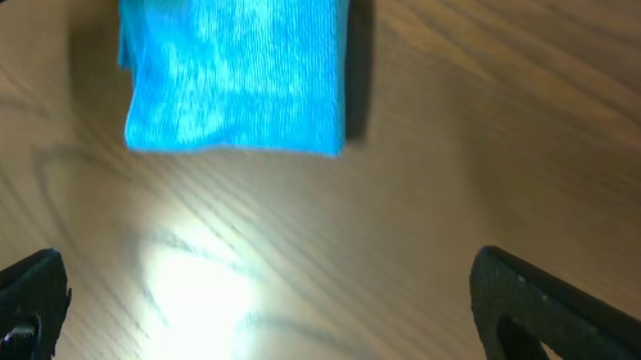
If I wanted my jaws lined up with the cloth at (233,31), how far would I slide sideways? Tell me briefly. Answer: About 0.02 metres to the left, I think.
What's the approach-axis offset to the cloth from the fingertips? Tell me briefly. Answer: 0.19 metres from the fingertips.
